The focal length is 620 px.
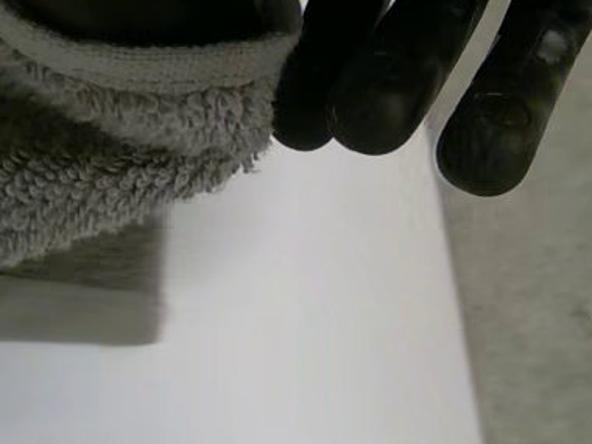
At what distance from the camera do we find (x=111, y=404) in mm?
226

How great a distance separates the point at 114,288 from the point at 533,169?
1.409 feet

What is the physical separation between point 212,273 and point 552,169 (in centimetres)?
37.6

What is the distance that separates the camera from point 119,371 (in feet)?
0.758

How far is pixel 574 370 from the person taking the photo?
0.547 m

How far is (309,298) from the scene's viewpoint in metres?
0.354

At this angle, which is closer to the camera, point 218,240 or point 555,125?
point 218,240

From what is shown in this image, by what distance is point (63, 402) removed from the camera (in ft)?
0.687

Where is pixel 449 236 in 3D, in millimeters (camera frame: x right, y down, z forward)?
(148, 13, 595)

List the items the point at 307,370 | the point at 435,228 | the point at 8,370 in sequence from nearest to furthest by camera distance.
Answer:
the point at 8,370 → the point at 307,370 → the point at 435,228

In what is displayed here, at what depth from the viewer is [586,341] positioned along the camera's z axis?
1.769ft

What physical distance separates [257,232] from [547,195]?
0.333 m

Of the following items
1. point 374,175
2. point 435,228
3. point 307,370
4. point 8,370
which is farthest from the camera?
point 435,228

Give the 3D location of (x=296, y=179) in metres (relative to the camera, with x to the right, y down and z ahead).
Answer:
(0.000, -0.025, 0.364)

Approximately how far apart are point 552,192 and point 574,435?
0.218 meters

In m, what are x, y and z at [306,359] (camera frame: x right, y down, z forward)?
(0.006, 0.075, 0.341)

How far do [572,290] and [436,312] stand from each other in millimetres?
122

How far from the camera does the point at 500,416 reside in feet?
1.919

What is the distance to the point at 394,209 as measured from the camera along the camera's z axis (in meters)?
0.492

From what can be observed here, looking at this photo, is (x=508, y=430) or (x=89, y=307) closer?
(x=89, y=307)

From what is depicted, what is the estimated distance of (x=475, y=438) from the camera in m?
0.573

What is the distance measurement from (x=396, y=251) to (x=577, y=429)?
0.804ft
